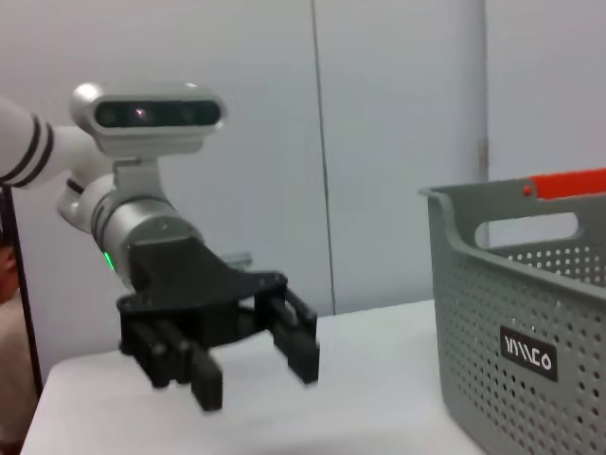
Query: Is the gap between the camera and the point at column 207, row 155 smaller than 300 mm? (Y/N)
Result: N
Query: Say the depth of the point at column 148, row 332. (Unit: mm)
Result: 332 mm or so.
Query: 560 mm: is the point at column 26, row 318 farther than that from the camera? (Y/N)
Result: Y
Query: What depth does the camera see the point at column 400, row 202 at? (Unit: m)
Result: Roughly 0.855 m.
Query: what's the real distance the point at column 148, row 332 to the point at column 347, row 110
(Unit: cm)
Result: About 55.1 cm apart.
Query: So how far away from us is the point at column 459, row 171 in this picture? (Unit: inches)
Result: It's 34.3 in away.
